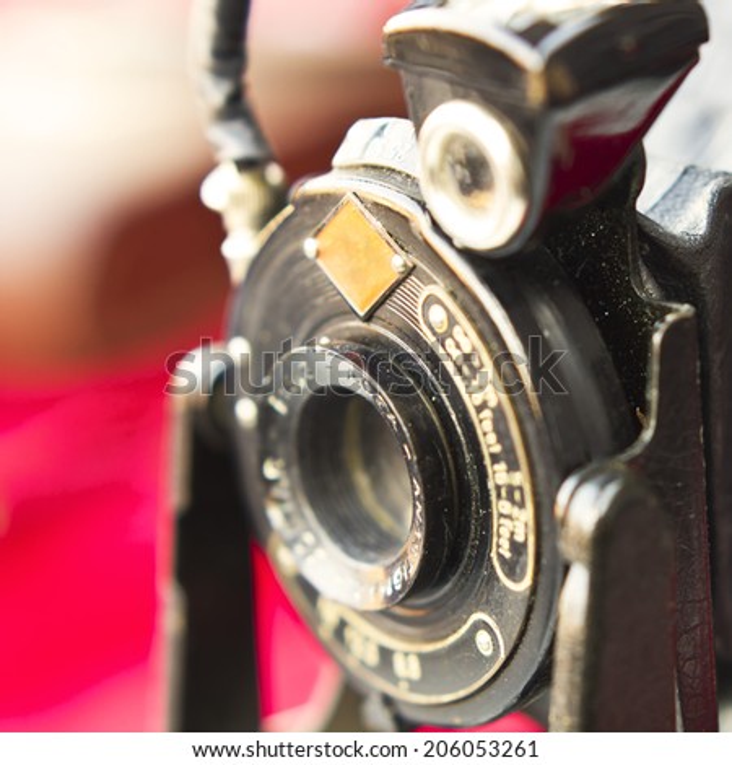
Physically, the camera lens near <355, 476> is about 17 millimeters in length.
